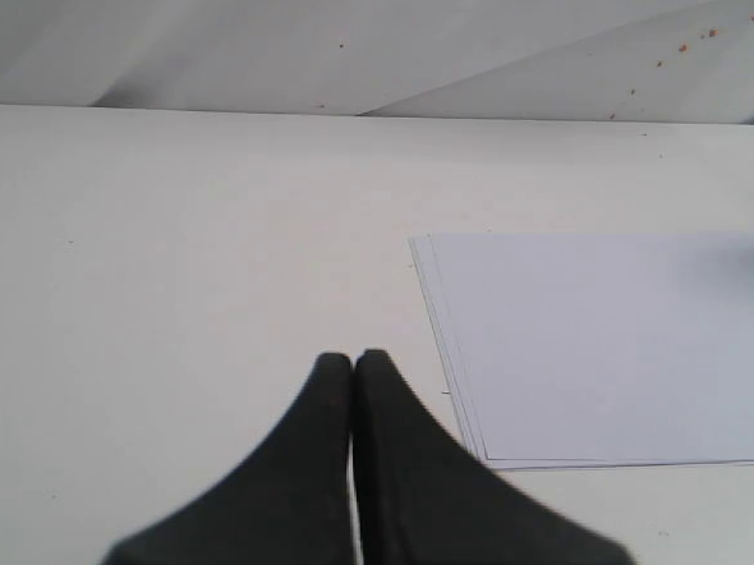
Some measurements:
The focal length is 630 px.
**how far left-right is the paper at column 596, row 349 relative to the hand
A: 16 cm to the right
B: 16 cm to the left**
A

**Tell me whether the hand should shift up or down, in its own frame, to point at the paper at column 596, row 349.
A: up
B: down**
B

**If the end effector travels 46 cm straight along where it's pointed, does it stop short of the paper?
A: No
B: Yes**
A

